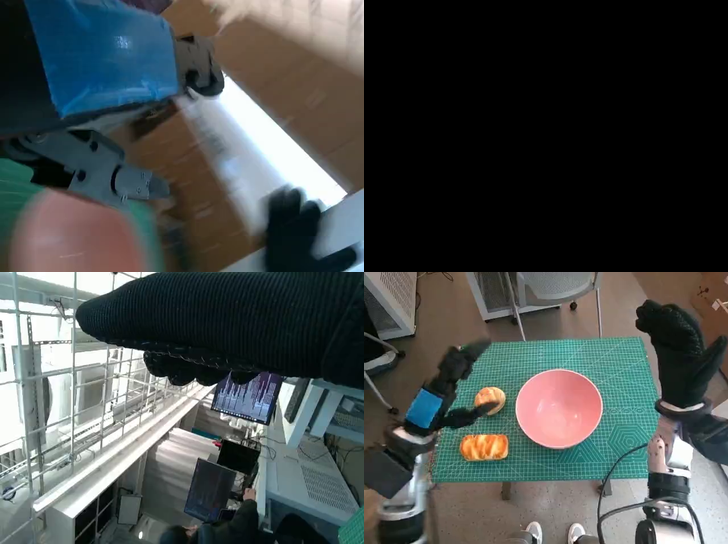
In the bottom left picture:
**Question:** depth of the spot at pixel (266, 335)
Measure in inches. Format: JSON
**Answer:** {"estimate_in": 2.3}

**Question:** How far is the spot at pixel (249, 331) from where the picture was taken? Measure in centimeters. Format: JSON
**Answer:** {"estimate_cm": 6.1}

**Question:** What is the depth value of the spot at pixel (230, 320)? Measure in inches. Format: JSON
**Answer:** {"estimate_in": 2.4}

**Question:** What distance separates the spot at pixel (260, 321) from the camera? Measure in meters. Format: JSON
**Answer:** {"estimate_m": 0.059}

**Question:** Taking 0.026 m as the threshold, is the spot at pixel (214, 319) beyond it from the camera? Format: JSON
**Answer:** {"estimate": true}

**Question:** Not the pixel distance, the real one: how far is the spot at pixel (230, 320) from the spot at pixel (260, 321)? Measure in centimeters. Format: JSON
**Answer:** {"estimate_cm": 0.8}

